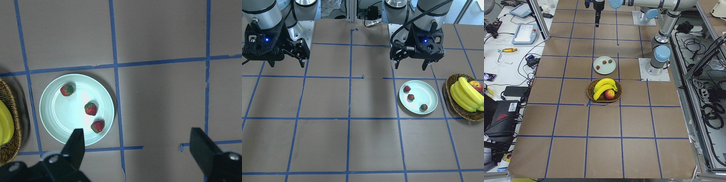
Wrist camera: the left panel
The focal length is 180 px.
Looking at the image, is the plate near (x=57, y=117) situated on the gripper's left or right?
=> left
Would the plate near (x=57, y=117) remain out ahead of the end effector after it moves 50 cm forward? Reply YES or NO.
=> NO.
